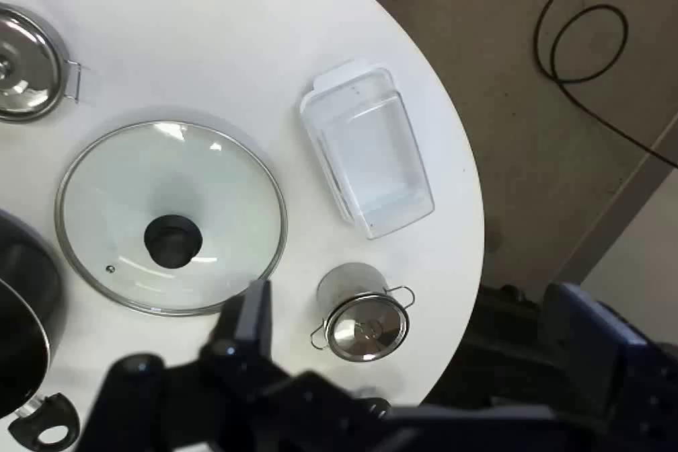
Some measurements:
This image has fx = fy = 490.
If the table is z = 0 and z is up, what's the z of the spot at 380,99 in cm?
3.0 centimeters
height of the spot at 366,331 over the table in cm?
7.9 centimeters
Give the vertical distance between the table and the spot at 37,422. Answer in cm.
6.8 centimeters
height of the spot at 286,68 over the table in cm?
0.0 centimeters
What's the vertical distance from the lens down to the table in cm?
48.8 centimeters
